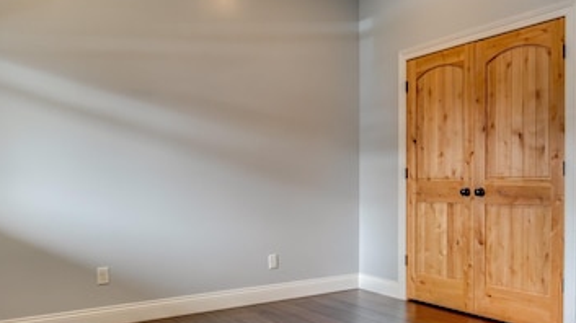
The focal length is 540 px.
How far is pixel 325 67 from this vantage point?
4.95 metres

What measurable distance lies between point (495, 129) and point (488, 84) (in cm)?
34

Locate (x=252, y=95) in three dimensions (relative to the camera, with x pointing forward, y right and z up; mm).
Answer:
(4583, -274, 537)

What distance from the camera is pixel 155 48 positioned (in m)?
4.21

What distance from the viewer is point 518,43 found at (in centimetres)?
355

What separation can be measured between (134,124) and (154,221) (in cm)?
71

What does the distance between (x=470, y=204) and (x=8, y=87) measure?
3.20 metres

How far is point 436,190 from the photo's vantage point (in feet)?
13.9

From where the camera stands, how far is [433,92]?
14.1 feet

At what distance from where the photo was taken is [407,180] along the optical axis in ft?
14.8

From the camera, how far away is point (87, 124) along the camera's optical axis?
3.94 meters

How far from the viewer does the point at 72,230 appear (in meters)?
3.88

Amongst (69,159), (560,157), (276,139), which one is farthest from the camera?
(276,139)

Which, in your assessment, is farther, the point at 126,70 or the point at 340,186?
the point at 340,186

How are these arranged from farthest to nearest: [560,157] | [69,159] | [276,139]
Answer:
[276,139]
[69,159]
[560,157]

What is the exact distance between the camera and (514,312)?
3491 millimetres

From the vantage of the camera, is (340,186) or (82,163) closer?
(82,163)

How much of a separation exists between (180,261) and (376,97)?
221 cm

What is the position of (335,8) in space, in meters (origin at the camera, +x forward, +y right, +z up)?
(5.05, 0.45, 1.40)

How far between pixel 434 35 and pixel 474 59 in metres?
0.49

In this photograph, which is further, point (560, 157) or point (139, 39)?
point (139, 39)

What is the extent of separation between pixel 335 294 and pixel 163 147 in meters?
1.93

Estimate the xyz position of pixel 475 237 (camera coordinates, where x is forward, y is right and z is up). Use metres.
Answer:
(3.85, 1.41, -0.57)
